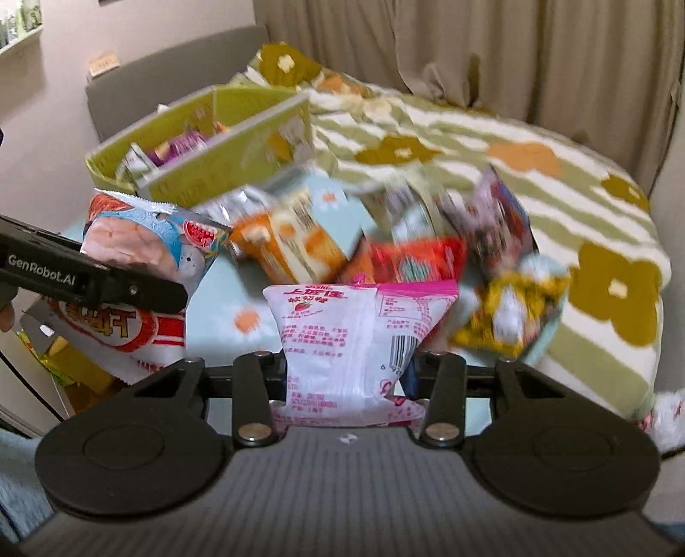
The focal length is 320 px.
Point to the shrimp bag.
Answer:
(146, 253)

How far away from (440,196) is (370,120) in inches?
33.69

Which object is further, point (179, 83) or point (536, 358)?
point (179, 83)

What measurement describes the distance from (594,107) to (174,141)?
139.4 cm

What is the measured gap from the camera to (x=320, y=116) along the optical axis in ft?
3.721

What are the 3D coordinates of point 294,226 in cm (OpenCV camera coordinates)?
(-4.7, -3.6, 28.3)

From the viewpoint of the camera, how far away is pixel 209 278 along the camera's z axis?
1.128ft

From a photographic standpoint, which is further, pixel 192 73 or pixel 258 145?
pixel 192 73

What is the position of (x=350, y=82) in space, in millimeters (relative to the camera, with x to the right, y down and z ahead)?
(14, -826, 1271)

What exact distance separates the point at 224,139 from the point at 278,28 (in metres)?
1.628

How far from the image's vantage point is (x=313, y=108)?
3.766ft

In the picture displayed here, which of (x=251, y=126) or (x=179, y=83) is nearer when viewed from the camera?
(x=251, y=126)

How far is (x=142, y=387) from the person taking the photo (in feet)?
0.224

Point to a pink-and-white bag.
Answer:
(355,339)

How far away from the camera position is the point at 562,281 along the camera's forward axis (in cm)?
23.4

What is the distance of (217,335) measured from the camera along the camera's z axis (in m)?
0.292

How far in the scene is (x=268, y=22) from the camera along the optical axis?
4.592 feet

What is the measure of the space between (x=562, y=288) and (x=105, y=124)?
61.62 inches

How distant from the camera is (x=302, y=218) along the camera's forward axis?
0.288m
